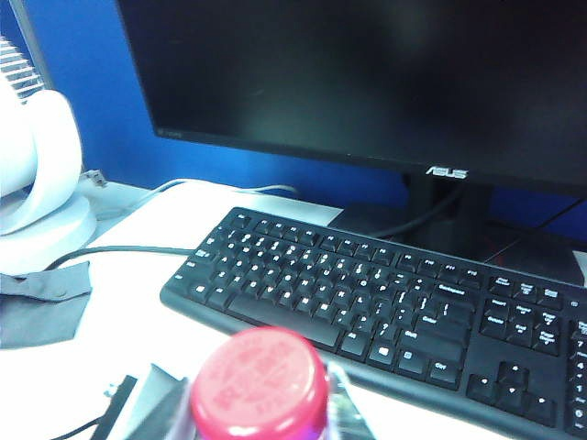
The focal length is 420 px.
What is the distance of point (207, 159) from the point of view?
0.641 metres

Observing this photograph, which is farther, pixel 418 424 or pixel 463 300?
pixel 463 300

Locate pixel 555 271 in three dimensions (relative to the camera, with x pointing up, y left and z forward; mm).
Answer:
(-53, -257, 420)

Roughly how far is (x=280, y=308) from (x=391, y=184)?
229 millimetres

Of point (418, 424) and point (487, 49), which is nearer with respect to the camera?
point (487, 49)

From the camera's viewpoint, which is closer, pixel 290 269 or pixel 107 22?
pixel 290 269

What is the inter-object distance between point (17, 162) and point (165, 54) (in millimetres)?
244

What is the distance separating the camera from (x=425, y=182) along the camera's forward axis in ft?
1.316

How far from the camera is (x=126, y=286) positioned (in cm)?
45.6

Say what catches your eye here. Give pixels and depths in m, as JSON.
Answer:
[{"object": "grey cloth", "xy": [46, 303], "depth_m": 0.428}, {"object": "white stand", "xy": [37, 165], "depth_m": 0.515}, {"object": "keyboard", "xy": [385, 313], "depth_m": 0.367}, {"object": "cap", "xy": [259, 383], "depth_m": 0.091}]

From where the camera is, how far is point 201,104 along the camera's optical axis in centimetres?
40.8

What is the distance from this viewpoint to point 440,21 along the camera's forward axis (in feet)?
0.924

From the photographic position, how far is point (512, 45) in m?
0.272

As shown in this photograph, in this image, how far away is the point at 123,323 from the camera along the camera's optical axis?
0.412 metres

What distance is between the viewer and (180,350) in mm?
381

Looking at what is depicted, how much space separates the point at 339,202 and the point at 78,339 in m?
0.348

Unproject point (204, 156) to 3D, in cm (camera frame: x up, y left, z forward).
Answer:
(9.6, 14.4, 64.1)

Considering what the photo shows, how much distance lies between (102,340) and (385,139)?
0.318 m
